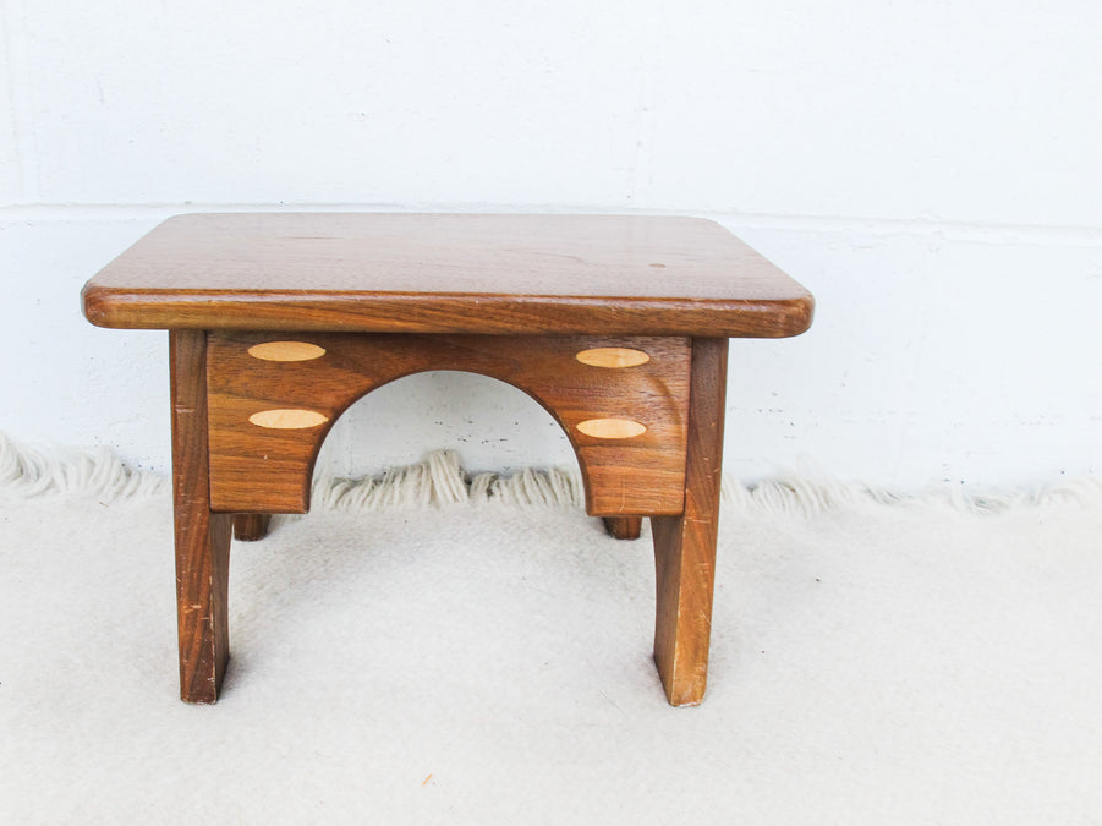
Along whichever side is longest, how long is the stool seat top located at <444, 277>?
356mm
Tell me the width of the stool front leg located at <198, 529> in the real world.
30mm
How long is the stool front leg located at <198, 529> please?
195mm
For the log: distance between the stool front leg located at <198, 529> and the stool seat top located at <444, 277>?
183mm
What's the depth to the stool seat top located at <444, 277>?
795mm
